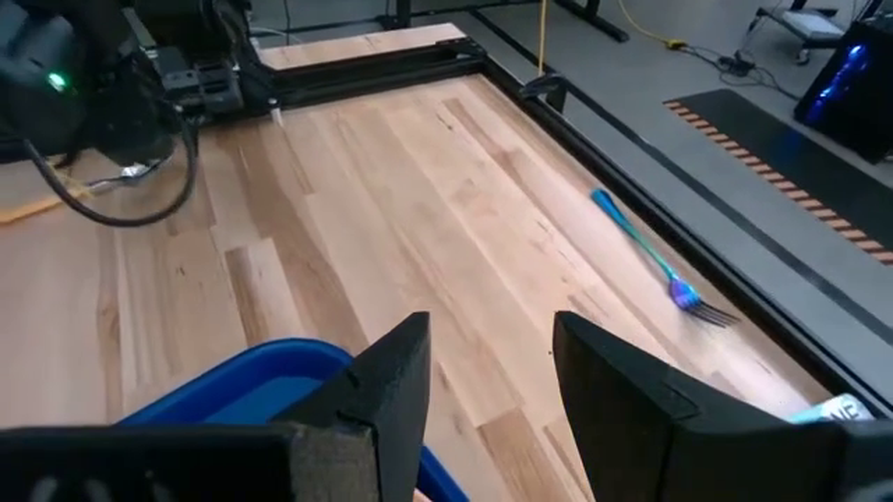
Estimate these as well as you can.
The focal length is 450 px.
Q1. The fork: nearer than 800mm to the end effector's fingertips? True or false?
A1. True

